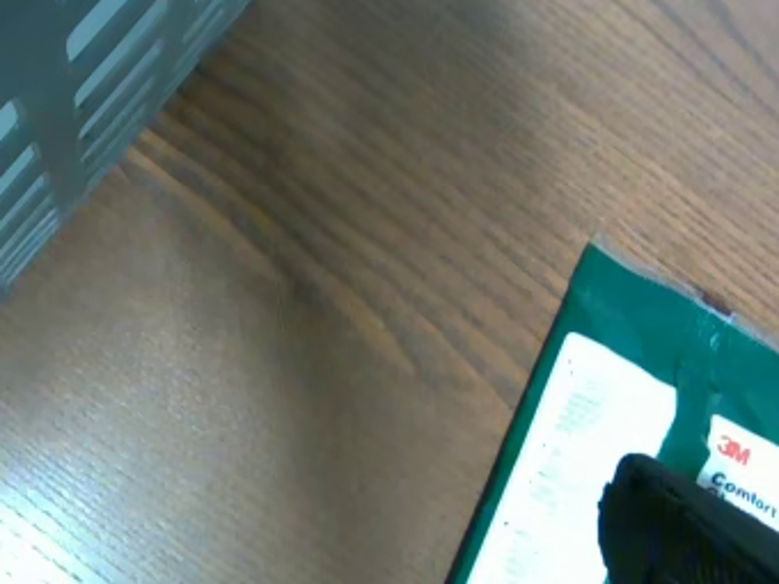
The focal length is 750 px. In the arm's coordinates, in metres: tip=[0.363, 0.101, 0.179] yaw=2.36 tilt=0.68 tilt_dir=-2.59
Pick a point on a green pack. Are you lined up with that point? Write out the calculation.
Green pack: at (658, 381)
Going straight down, the gripper lands at: (177, 422)
Gap right in the picture ≈ 0.195 m
Gap up in the picture ≈ 0.017 m
Picture right, in the arm's axes = (cos(yaw), sin(yaw)) = (cos(2.36), sin(2.36)) = (-0.710, 0.704)
Picture up, in the arm's axes = (-sin(yaw), cos(yaw)) = (-0.704, -0.710)
Move = gap right * picture right + gap up * picture up = 0.195 * (-0.710, 0.704) + 0.017 * (-0.704, -0.710) = (-0.150, 0.125) m
Goal = tip + move = (0.363, 0.101) + (-0.150, 0.125) = (0.213, 0.226) m
Distance to move = sqrt((-0.150)^2 + 0.125^2) = 0.195 m
Lined up (within 0.02 m)? 0.195 >= 0.02, so no
